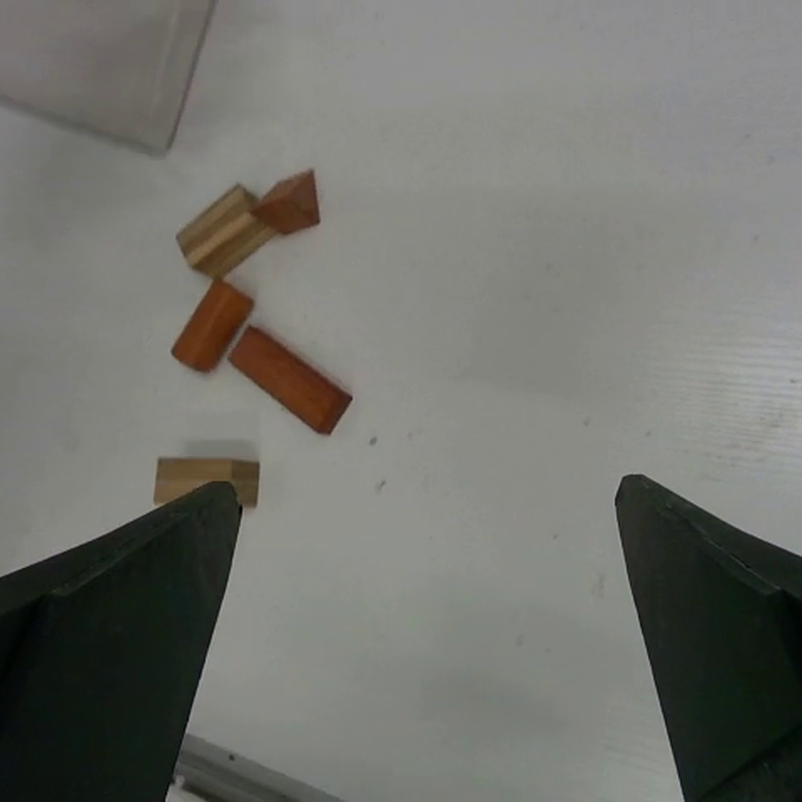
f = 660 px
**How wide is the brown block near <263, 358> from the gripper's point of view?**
About 0.028 meters.

